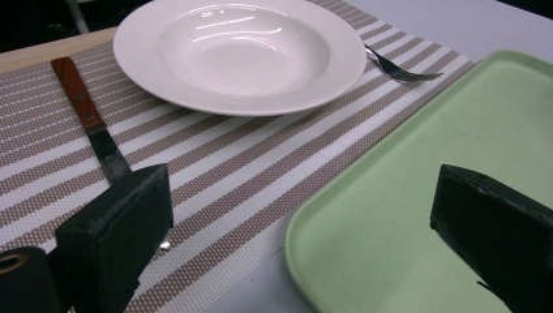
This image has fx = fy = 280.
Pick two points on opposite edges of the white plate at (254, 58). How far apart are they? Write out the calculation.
Real span ≈ 19.5 cm
Edge pixels: (116, 58), (365, 58)
Span in pixels = 365 - 116 = 249 px
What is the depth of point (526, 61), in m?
0.322
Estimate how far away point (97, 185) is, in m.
0.176
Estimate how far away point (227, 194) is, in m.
0.181
